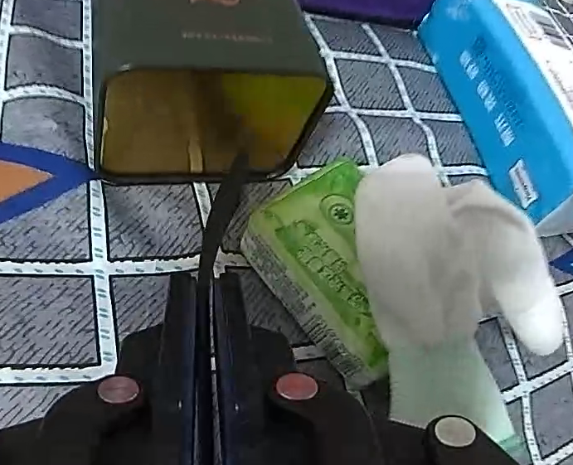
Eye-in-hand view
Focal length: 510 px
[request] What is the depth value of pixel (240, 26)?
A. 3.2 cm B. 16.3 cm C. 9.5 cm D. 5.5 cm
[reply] B
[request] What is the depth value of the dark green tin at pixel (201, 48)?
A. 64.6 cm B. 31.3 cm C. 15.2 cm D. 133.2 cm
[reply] C
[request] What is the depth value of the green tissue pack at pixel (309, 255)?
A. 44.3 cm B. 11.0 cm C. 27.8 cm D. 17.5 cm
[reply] D
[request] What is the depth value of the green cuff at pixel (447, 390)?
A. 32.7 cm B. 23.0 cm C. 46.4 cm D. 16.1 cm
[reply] D
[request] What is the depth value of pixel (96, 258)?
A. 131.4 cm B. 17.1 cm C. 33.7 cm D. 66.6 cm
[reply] B
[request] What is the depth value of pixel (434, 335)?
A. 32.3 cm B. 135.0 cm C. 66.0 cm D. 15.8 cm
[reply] D
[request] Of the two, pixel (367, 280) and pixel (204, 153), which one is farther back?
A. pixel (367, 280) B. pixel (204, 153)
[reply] B
